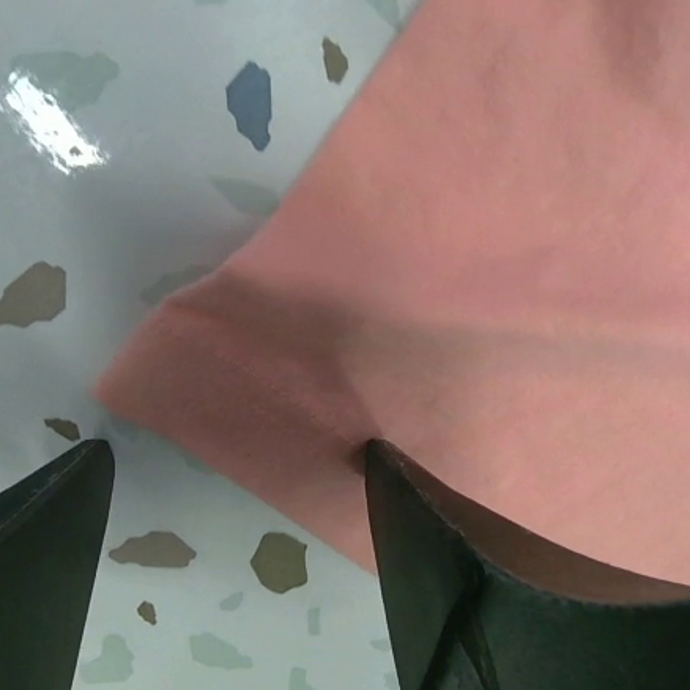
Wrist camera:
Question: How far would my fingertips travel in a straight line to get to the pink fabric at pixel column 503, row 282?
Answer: 7.3 cm

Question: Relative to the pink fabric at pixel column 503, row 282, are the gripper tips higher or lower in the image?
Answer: lower

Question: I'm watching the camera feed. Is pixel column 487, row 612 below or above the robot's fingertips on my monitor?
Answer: below

